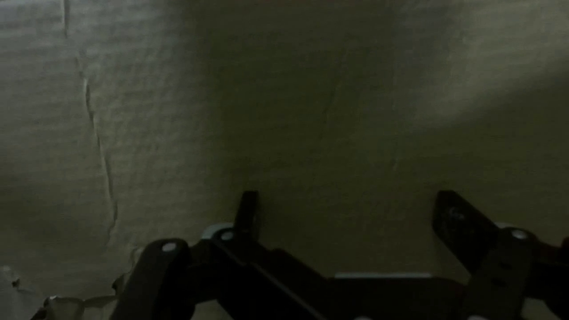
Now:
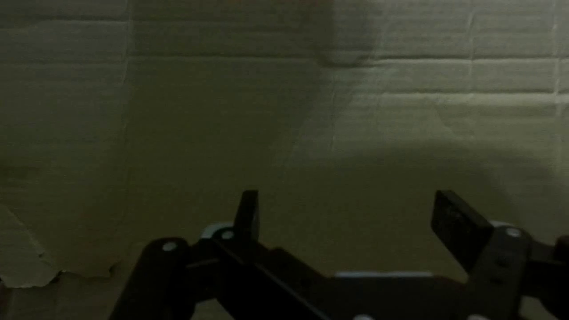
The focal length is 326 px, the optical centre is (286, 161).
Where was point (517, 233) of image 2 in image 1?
on the gripper
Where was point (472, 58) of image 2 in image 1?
out of view
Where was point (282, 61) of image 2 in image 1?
out of view
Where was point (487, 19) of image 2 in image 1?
out of view
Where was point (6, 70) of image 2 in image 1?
out of view
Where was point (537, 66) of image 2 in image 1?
out of view
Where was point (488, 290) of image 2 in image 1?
on the gripper
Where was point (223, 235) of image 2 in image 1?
on the gripper
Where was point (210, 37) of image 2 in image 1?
out of view
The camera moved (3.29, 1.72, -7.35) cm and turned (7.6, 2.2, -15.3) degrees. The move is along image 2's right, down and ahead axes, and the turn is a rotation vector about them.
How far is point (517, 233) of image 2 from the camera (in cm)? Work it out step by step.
Same point in image 1: it moves with the camera, so can't triangulate
Depth ≈ 11.5 cm
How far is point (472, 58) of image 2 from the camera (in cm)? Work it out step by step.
Same point in image 1: out of view, so can't triangulate
Depth ≈ 22.8 cm
